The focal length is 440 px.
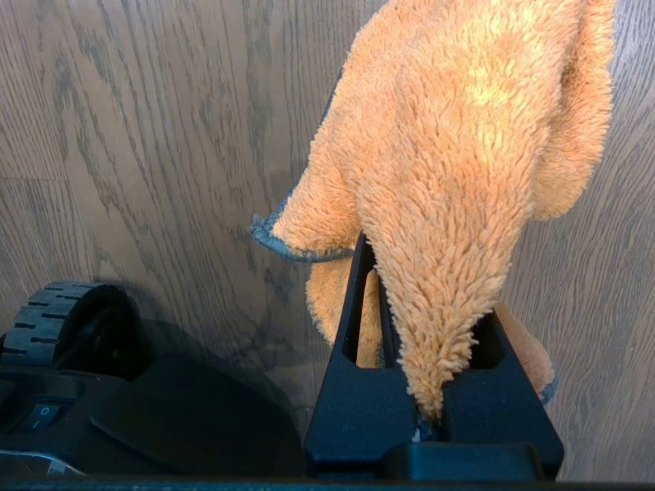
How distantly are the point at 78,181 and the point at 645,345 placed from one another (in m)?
0.614

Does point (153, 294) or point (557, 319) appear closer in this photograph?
point (557, 319)

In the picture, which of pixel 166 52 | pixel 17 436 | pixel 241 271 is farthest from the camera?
pixel 241 271

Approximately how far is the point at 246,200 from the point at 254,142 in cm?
6.2

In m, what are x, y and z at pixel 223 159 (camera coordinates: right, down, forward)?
(-0.100, -0.084, 0.442)

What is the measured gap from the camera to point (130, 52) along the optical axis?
1.357 feet

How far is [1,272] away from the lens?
21.48 inches

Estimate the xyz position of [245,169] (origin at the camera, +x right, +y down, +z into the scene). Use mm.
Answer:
(-79, -75, 441)

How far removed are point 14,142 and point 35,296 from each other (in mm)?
158

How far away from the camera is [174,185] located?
463mm

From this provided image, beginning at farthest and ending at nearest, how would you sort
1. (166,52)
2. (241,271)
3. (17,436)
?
(241,271) → (166,52) → (17,436)

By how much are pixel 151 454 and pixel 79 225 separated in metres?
0.269

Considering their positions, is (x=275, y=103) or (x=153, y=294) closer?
(x=275, y=103)

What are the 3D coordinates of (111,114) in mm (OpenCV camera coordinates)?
(-207, -126, 443)

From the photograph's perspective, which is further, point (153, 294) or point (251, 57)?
point (153, 294)

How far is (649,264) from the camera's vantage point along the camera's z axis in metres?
0.379

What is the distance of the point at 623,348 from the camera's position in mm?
419

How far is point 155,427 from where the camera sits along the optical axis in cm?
38.7

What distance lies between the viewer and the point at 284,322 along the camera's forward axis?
0.509 meters

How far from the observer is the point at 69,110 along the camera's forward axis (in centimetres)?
44.8

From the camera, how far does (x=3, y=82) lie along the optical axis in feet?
1.464

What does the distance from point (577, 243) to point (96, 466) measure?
43.6 centimetres

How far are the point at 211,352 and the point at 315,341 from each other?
135 mm
